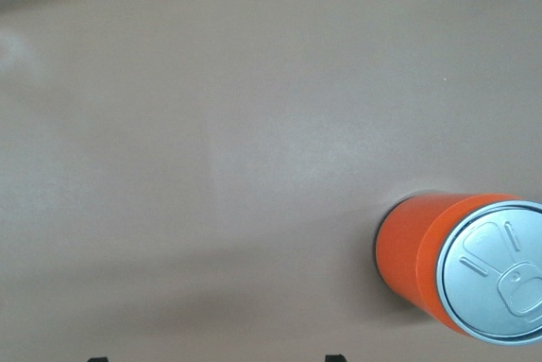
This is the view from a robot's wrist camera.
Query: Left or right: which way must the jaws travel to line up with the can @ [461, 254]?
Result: right
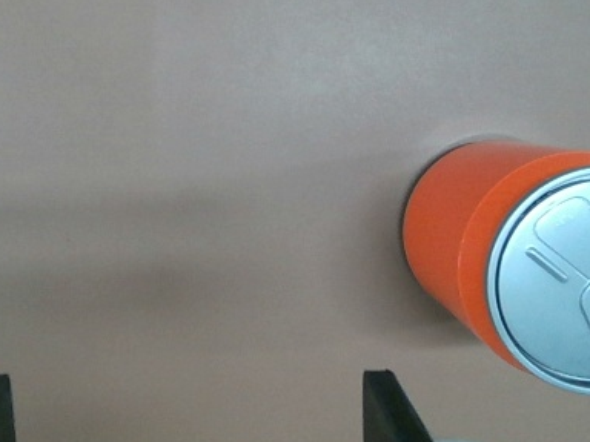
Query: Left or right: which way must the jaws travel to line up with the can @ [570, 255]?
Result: right
